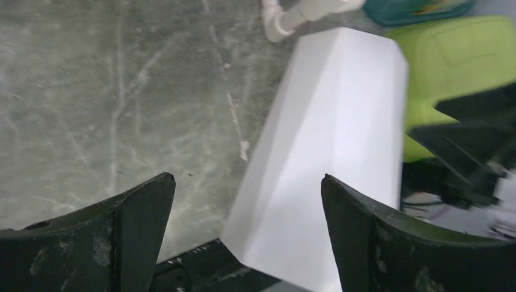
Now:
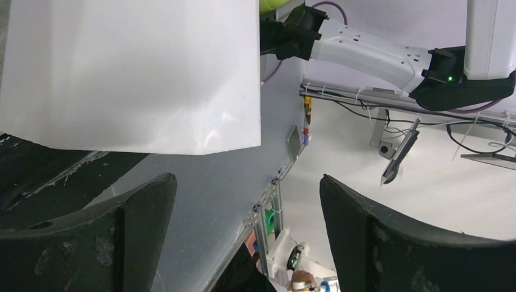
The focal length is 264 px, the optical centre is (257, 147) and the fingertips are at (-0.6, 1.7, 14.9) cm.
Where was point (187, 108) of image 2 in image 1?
[320, 257]
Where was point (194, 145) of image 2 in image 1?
[320, 285]
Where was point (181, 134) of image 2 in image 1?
[313, 275]
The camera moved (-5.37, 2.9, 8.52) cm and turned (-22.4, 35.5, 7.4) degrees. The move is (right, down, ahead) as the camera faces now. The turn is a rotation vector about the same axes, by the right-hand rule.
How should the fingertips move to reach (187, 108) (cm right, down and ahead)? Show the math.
Match in image 1: (320, 257)
Lens distortion: small
Without the rotation = (320, 257) rotated by (22.4, -35.5, -7.4) degrees = (157, 149)
Parallax in y = 149 - 108 = 41 px
Pixels from centre = 149 - 147 = 2 px
Depth = (focal length * move down - pixels from centre * move ahead) / parallax = (264 * 2.9 - 2 * 8.52) / 41 = (765.6 - 17.04) / 41 = 748.56 / 41 = 18.3 cm
Right of the camera = (x - centre x) * depth / focal length = (187 - 257) * 18.3 / 264 = -4.9 cm
Down from the camera = (y - centre y) * depth / focal length = (108 - 147) * 18.3 / 264 = -2.7 cm
From the fingertips = (right, down, depth) - fingertips = (-4.9, -2.7, 18.3) - (-0.6, 1.7, 14.9) = (-4.3, -4.4, 3.4) cm
Would the fingertips close on that exact spot? no
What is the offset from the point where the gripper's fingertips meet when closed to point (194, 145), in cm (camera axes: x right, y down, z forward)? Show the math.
Match in image 1: (320, 285)
Lens distortion: small
Without the rotation = (320, 285) rotated by (22.4, -35.5, -7.4) degrees = (161, 173)
Parallax in x = 161 - 194 = -33 px
Pixels from centre = 161 - 257 = -96 px
Depth = (focal length * move right - pixels from centre * move ahead) / parallax = (264 * (-5.37) - (-96) * 8.52) / (-33) = (-1417.68 - (-817.92)) / (-33) = -599.76 / (-33) = 18.2 cm
Right of the camera = (x - centre x) * depth / focal length = (194 - 257) * 18.2 / 264 = -4.3 cm
Down from the camera = (y - centre y) * depth / focal length = (145 - 147) * 18.2 / 264 = -0.1 cm
From the fingertips = (right, down, depth) - fingertips = (-4.3, -0.1, 18.2) - (-0.6, 1.7, 14.9) = (-3.7, -1.8, 3.3) cm
Would the fingertips close on that exact spot? no
